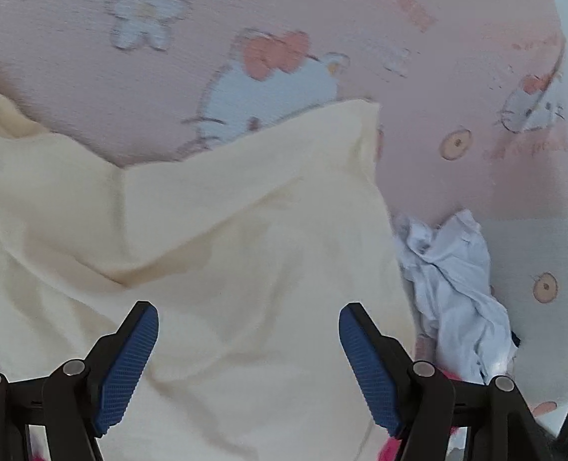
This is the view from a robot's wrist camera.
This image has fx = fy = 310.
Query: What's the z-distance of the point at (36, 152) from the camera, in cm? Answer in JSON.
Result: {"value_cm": 18.9}
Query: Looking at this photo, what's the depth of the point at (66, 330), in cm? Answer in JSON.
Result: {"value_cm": 20.8}
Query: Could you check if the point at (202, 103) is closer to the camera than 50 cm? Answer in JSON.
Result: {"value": true}
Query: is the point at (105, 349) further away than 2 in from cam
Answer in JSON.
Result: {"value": true}
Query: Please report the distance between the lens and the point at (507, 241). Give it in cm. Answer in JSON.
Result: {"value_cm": 50.4}
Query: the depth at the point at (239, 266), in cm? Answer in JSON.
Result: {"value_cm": 30.8}
